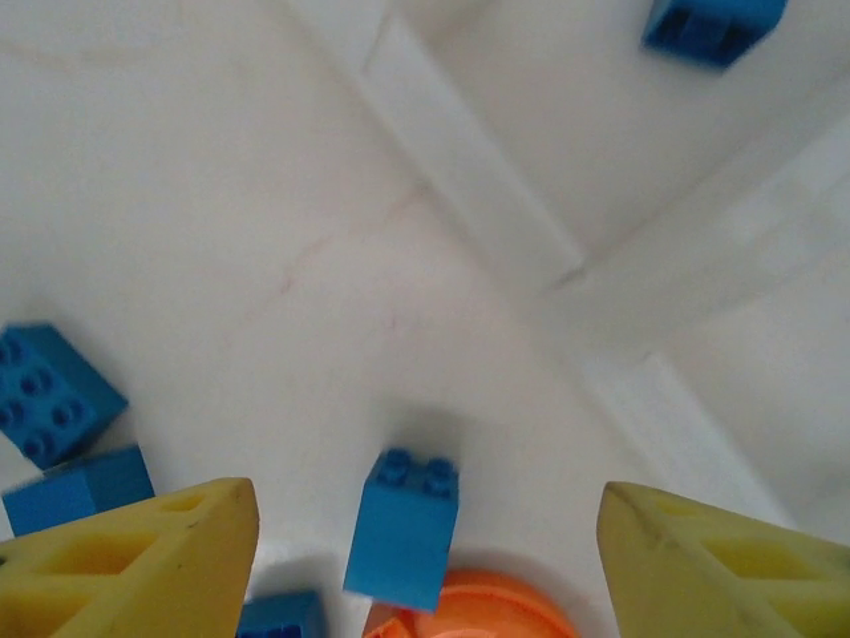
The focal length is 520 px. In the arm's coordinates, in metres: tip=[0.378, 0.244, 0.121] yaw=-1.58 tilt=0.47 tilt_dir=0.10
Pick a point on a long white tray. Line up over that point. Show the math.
Long white tray: at (458, 165)
Spot straight below the gripper: (443, 407)
Gap right in the picture ≈ 0.005 m
Gap up in the picture ≈ 0.080 m
Picture right, in the arm's axes = (cos(yaw), sin(yaw)) = (cos(-1.58), sin(-1.58)) = (-0.009, -1.000)
Picture up, in the arm's axes = (-sin(yaw), cos(yaw)) = (1.000, -0.009)
Move = gap right · picture right + gap up · picture up = 0.005 · (-0.009, -1.000) + 0.080 · (1.000, -0.009) = (0.080, -0.006) m
New position = tip + move = (0.378, 0.244) + (0.080, -0.006) = (0.458, 0.238) m
Distance to move = √(0.080² + (-0.006)²) = 0.080 m
Lined up already (within 0.02 m)? 0.080 ≥ 0.02, so no
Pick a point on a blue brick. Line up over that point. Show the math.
Blue brick: at (711, 27)
Spot straight below the gripper: (443, 407)
Gap right in the picture ≈ 0.087 m
Gap up in the picture ≈ 0.128 m
Picture right, in the arm's axes = (cos(yaw), sin(yaw)) = (cos(-1.58), sin(-1.58)) = (-0.009, -1.000)
Picture up, in the arm's axes = (-sin(yaw), cos(yaw)) = (1.000, -0.009)
Move = gap right · picture right + gap up · picture up = 0.087 · (-0.009, -1.000) + 0.128 · (1.000, -0.009) = (0.127, -0.088) m
New position = tip + move = (0.378, 0.244) + (0.127, -0.088) = (0.505, 0.156) m
Distance to move = √(0.127² + (-0.088)²) = 0.155 m
Lined up already (within 0.02 m)? 0.155 ≥ 0.02, so no
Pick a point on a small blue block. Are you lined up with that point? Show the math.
Small blue block: at (401, 533)
Spot straight below the gripper: (443, 407)
Gap right in the picture ≈ -0.013 m
Gap up in the picture ≈ -0.036 m
Picture right, in the arm's axes = (cos(yaw), sin(yaw)) = (cos(-1.58), sin(-1.58)) = (-0.009, -1.000)
Picture up, in the arm's axes = (-sin(yaw), cos(yaw)) = (1.000, -0.009)
Move = gap right · picture right + gap up · picture up = -0.013 · (-0.009, -1.000) + (-0.036) · (1.000, -0.009) = (-0.036, 0.013) m
New position = tip + move = (0.378, 0.244) + (-0.036, 0.013) = (0.342, 0.257) m
Distance to move = √((-0.036)² + 0.013²) = 0.038 m
Lined up (within 0.02 m)? 0.038 ≥ 0.02, so no
